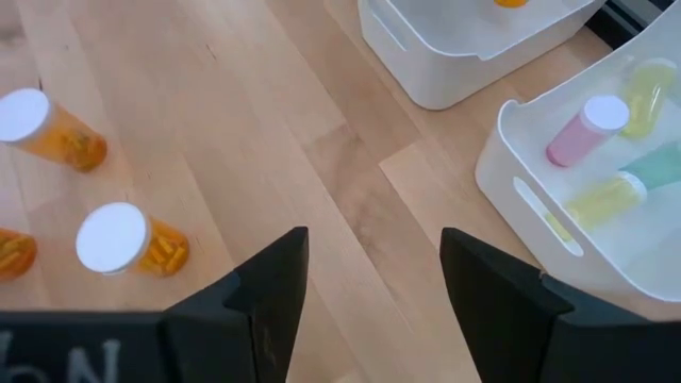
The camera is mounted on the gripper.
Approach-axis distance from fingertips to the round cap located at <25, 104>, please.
0.174 m
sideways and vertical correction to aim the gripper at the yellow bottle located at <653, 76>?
Right by 0.242 m; up by 0.046 m
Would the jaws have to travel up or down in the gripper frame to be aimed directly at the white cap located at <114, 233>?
Down
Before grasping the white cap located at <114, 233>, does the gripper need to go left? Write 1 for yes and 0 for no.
1
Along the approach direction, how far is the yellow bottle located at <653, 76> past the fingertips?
0.197 m
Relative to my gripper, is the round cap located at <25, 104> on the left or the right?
Left
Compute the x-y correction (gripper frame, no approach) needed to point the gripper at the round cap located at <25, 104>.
Left by 0.254 m; up by 0.026 m
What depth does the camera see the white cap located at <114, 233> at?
0.219 m
